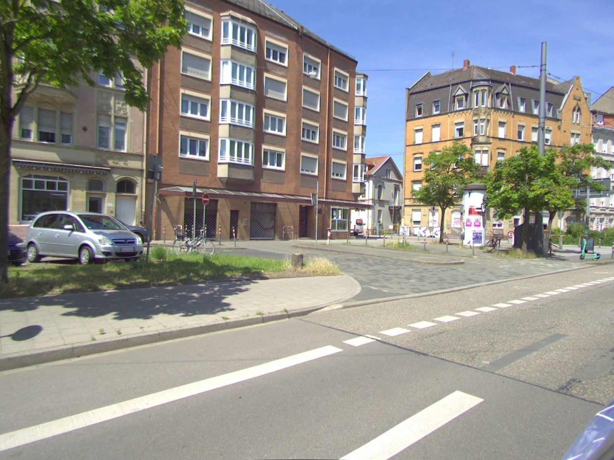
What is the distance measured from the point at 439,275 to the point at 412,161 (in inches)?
1586

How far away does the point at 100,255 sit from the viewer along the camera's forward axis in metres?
10.6

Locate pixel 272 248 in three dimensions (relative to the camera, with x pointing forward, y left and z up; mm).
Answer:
(21034, 1900, -960)

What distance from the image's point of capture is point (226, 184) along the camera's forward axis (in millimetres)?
27312

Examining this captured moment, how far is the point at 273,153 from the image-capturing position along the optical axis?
99.0 feet

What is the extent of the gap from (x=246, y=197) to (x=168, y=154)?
5729 mm

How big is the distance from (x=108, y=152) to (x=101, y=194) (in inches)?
95.3

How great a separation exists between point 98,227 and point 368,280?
7.93 m

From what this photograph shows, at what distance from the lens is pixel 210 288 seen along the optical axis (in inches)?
311

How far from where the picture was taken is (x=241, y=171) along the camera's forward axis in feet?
89.8

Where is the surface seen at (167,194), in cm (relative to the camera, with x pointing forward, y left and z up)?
(2477, 909, 221)

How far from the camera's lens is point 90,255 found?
10.7m

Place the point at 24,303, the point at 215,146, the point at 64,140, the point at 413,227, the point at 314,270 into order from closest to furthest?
the point at 24,303 → the point at 314,270 → the point at 64,140 → the point at 215,146 → the point at 413,227

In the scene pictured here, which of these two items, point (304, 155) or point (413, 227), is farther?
point (413, 227)

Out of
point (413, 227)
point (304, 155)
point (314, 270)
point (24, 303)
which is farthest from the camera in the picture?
point (413, 227)

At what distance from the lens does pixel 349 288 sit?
9140 mm

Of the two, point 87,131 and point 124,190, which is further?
point 124,190

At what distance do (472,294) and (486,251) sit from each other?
14.2m

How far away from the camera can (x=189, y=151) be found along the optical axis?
2826 cm

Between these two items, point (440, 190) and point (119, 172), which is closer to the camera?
point (119, 172)

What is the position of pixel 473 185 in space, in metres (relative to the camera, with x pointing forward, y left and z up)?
(24.26, -10.58, 2.70)

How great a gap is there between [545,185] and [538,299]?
1350 centimetres

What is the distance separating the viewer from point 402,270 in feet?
42.8
